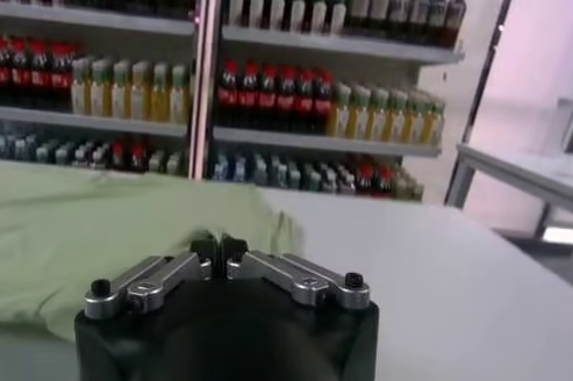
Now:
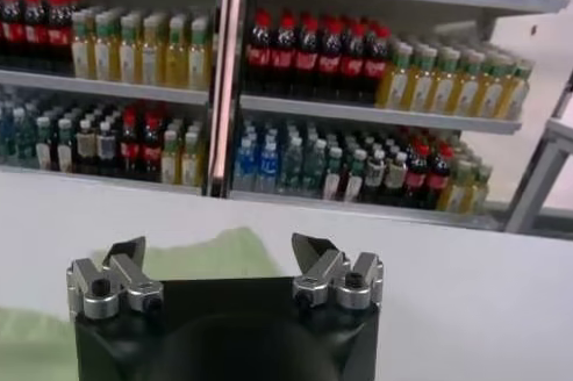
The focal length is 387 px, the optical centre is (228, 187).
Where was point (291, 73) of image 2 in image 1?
[255, 110]
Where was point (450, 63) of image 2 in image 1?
[382, 101]
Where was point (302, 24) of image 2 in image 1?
[263, 71]
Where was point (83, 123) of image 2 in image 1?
[77, 153]
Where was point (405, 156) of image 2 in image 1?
[352, 177]
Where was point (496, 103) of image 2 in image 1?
[421, 133]
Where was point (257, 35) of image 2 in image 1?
[226, 79]
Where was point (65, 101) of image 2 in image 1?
[60, 136]
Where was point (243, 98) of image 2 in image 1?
[215, 130]
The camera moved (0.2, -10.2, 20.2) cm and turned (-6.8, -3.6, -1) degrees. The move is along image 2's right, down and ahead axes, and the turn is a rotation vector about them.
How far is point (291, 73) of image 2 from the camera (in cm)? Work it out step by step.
In image 1: (255, 110)
Lens distortion: small
With the camera's turn undone = (255, 110) rotated by (6.8, 3.6, 1) degrees = (283, 61)
Parallax in y = 61 - 73 = -12 px
Pixels from centre = 61 - 187 = -126 px
Depth = (focal length * move down - pixels from centre * move ahead) / parallax = (387 * (-10.2) - (-126) * 20.2) / (-12) = (-3947.4 - (-2545.2)) / (-12) = -1402.2 / (-12) = 116.9 cm
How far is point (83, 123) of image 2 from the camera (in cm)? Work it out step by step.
In image 1: (77, 153)
Lens distortion: small
With the camera's turn undone = (77, 153) rotated by (6.8, 3.6, 1) degrees = (103, 105)
Parallax in x = 103 - 83 = 20 px
Pixels from centre = 103 - 228 = -125 px
Depth = (focal length * move right - pixels from centre * move ahead) / parallax = (387 * 0.2 - (-125) * 20.2) / 20 = (77.4 - (-2525)) / 20 = 2602.4 / 20 = 130.1 cm
